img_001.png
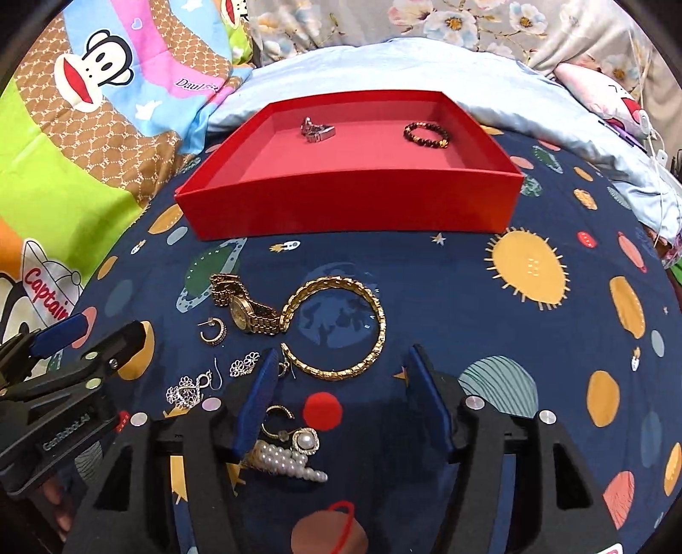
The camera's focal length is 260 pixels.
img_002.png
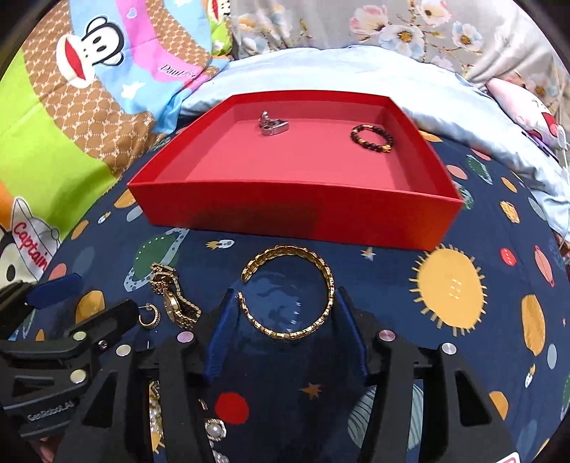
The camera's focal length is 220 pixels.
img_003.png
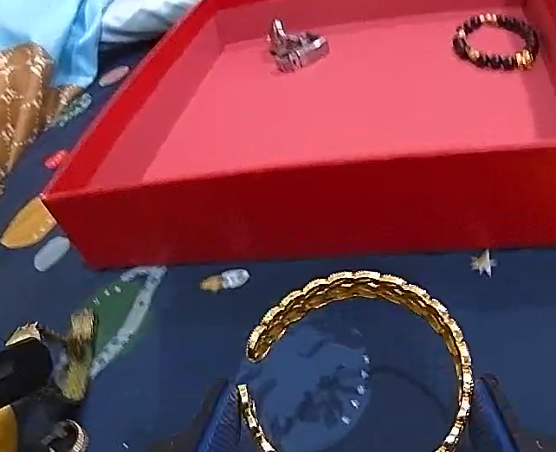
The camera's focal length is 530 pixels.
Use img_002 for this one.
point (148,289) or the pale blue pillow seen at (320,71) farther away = The pale blue pillow seen at (320,71)
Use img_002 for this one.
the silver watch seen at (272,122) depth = 0.273 m
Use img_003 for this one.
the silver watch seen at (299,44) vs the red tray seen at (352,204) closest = The red tray
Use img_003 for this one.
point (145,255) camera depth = 0.242 m
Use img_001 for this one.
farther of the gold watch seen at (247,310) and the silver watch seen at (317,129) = The silver watch
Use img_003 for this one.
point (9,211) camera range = 0.344 m
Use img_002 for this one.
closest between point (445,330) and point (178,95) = Point (445,330)
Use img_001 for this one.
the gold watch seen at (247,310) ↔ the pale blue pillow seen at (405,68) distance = 0.625 m
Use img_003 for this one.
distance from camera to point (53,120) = 0.437 m
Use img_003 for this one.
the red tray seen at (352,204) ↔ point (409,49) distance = 0.180 m
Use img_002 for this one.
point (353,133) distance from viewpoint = 0.247 m
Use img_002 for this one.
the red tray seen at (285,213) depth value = 0.136 m
